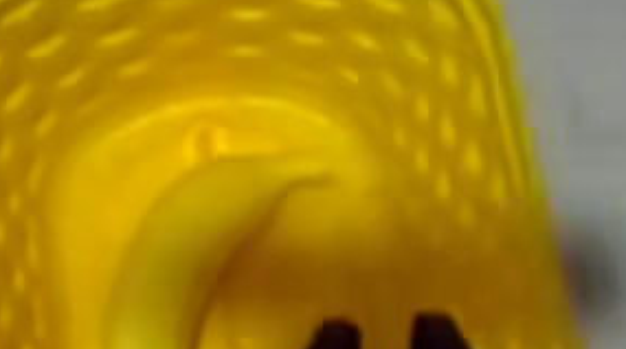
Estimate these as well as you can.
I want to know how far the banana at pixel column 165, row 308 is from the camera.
~29.5 cm
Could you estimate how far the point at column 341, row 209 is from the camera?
~31.7 cm
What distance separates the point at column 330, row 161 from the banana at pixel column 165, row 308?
~8.3 cm
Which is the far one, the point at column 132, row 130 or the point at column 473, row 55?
The point at column 132, row 130
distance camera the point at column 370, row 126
~31.7 cm
